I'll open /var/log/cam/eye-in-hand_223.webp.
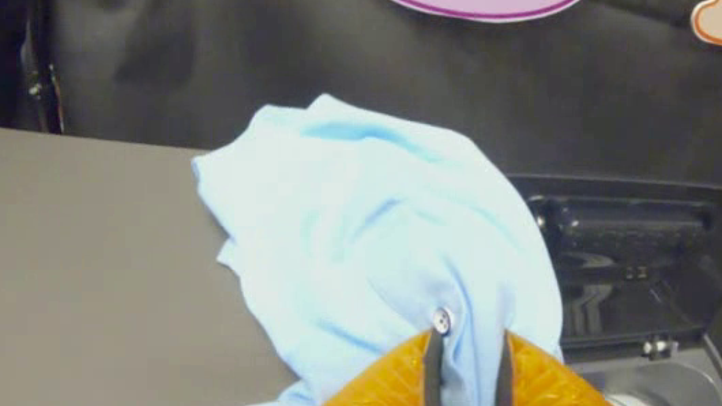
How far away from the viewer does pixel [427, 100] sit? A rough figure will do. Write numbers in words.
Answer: forty-seven centimetres
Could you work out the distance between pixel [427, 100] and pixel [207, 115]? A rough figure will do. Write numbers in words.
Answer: twenty-six centimetres
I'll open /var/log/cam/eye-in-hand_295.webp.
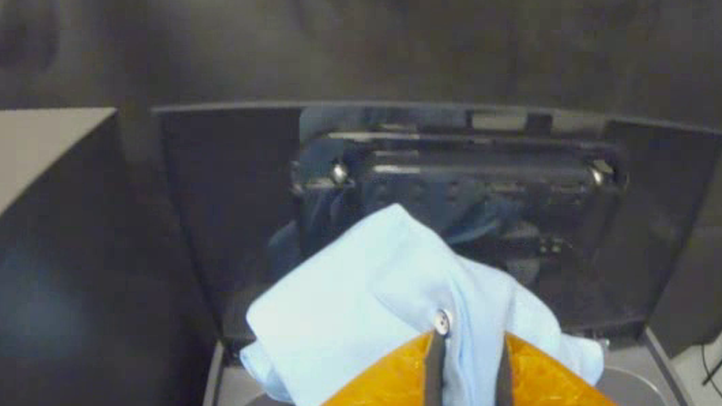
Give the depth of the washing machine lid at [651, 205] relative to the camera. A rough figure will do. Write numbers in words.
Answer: twenty-six centimetres
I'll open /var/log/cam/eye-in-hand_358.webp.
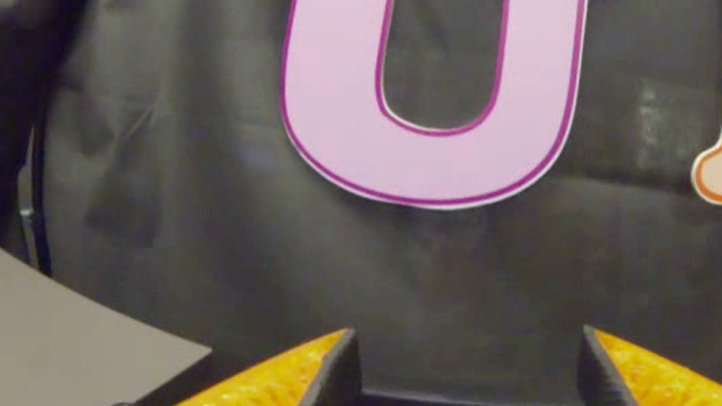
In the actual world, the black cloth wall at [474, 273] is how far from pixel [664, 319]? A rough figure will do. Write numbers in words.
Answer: nineteen centimetres
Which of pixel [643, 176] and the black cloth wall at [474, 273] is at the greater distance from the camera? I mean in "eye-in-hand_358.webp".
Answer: the black cloth wall at [474, 273]
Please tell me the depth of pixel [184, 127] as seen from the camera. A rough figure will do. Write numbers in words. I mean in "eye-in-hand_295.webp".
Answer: twenty-four centimetres
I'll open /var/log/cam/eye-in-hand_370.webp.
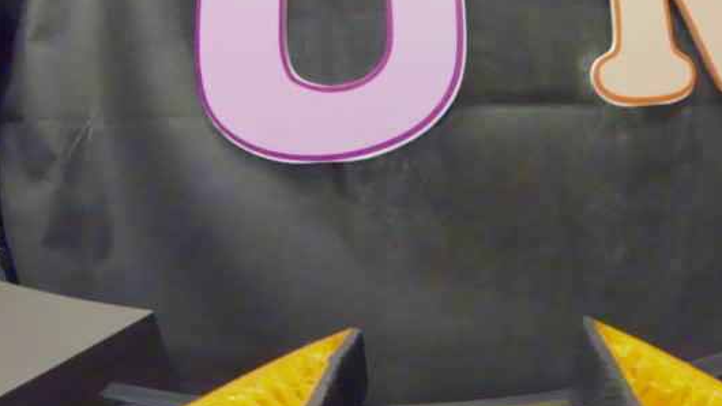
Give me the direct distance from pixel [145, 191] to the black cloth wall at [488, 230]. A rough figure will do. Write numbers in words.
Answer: thirty-three centimetres
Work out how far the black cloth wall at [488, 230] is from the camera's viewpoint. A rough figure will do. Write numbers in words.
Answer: thirty-five centimetres
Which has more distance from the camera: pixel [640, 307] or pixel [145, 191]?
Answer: pixel [145, 191]
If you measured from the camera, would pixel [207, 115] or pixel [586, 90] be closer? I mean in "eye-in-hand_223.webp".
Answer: pixel [586, 90]
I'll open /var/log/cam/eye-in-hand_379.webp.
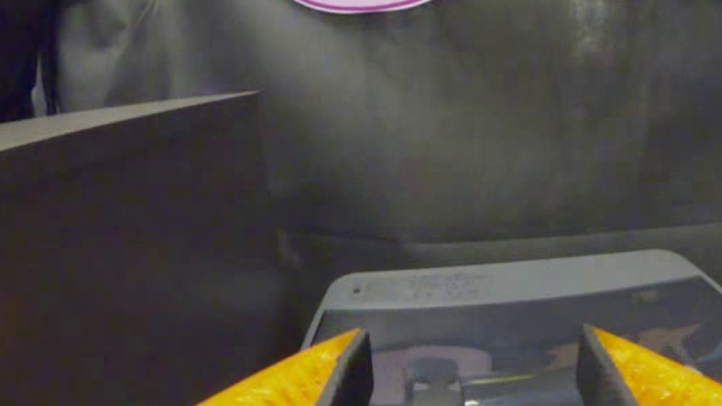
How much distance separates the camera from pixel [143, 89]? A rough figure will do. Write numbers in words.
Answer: forty-seven centimetres
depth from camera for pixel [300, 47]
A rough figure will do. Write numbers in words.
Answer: forty-three centimetres
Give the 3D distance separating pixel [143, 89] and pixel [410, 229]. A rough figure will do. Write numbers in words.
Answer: thirty-seven centimetres
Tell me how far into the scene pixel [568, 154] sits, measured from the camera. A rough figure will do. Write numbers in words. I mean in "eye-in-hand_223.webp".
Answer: forty-nine centimetres
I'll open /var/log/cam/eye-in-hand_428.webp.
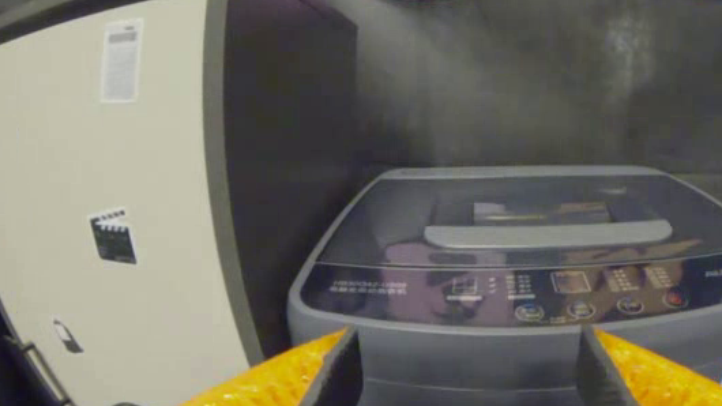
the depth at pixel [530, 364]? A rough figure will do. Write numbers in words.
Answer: twenty-two centimetres
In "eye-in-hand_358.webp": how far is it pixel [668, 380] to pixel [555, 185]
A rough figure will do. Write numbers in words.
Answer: twenty-eight centimetres
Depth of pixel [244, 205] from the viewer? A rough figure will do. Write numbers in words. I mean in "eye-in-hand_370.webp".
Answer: thirty-nine centimetres
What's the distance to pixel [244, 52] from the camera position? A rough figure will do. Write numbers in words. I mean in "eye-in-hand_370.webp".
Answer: thirty-seven centimetres
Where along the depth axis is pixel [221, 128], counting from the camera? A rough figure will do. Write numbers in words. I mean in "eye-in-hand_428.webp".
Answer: twenty-five centimetres
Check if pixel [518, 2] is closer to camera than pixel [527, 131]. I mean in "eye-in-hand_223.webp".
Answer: yes
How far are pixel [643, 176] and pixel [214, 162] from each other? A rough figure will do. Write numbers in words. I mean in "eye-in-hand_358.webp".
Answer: forty-two centimetres
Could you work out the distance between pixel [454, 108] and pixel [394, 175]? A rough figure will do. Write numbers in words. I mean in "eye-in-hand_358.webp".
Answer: nine centimetres
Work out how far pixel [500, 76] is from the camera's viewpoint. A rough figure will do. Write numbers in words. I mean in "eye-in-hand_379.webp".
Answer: forty-one centimetres
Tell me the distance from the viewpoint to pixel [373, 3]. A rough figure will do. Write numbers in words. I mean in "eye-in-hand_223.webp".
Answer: forty-one centimetres
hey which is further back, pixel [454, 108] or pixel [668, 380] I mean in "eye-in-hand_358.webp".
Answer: pixel [454, 108]
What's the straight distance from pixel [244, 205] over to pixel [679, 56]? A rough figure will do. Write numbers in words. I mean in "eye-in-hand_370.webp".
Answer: forty centimetres
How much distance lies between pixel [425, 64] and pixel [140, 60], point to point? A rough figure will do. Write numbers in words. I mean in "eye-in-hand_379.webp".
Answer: thirty-four centimetres
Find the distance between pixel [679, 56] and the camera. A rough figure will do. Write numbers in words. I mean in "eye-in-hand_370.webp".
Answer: twenty-eight centimetres
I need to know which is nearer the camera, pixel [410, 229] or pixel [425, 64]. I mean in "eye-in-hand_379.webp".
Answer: pixel [425, 64]
